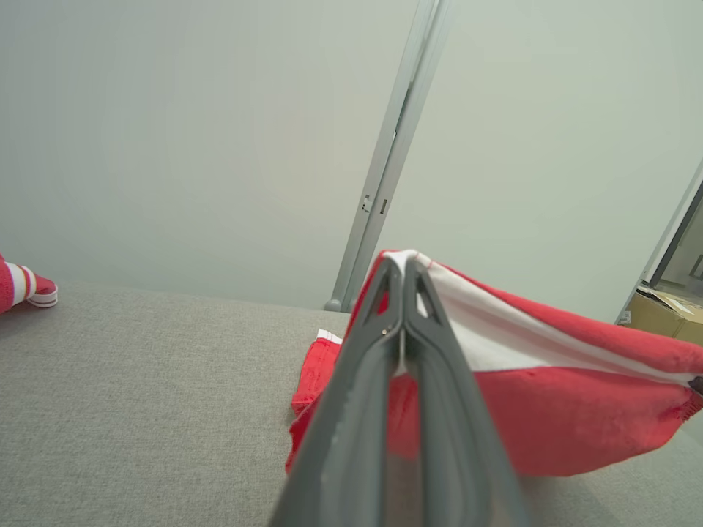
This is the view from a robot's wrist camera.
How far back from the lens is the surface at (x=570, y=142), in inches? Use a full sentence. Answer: In this image, the depth of the surface at (x=570, y=142) is roughly 29.3 in.
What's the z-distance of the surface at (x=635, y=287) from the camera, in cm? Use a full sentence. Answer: From the lens, the surface at (x=635, y=287) is about 96.5 cm away.
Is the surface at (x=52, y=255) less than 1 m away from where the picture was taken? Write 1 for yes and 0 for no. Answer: 1
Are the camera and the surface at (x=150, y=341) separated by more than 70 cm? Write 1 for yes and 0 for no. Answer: 0
